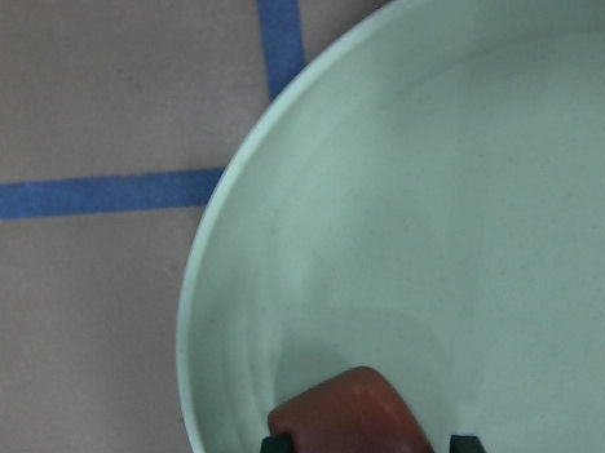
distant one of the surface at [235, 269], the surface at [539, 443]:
The surface at [539, 443].
